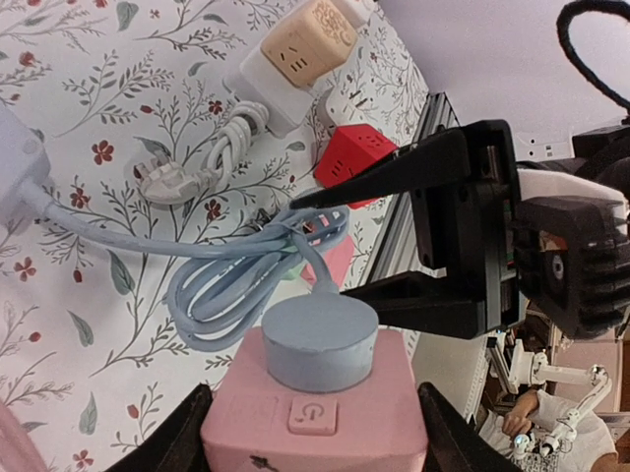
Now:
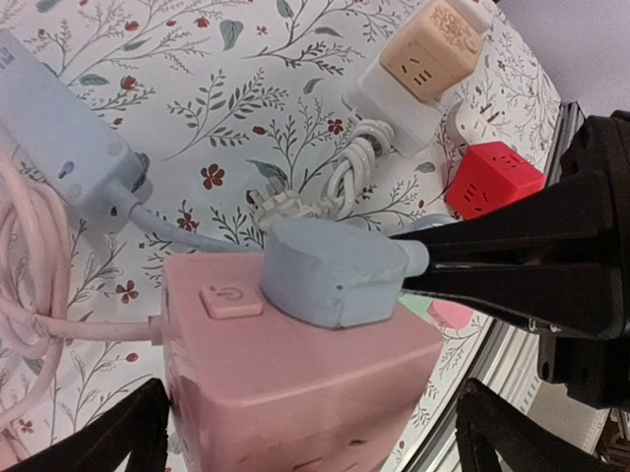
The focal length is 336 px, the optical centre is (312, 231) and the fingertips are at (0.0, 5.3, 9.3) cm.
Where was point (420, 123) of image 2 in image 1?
[293, 106]
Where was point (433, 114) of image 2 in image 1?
[306, 98]
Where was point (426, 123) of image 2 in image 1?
[299, 106]
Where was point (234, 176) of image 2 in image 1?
[123, 152]
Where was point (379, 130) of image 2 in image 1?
[255, 110]
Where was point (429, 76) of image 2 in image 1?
[305, 63]
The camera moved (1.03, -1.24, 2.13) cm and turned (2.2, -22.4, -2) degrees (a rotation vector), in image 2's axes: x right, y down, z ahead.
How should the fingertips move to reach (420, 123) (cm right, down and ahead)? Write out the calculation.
In image 1: (293, 106)
Lens distortion: too large to triangulate
Depth by eye ≈ 25.2 cm
Right of the camera ≈ 8.7 cm
Down from the camera ≈ -8.7 cm
Offset = (right, down, depth) - fingertips = (8.7, -8.7, 25.2) - (0.0, 5.3, 9.3) = (8.7, -14.0, 15.9) cm
Between the fingers? no
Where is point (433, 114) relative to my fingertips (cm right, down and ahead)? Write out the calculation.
In image 1: (306, 98)
Lens distortion: too large to triangulate
Depth by eye ≈ 26.0 cm
Right of the camera ≈ 10.3 cm
Down from the camera ≈ -9.9 cm
Offset = (right, down, depth) - fingertips = (10.3, -9.9, 26.0) - (0.0, 5.3, 9.3) = (10.3, -15.2, 16.7) cm
Between the fingers? no
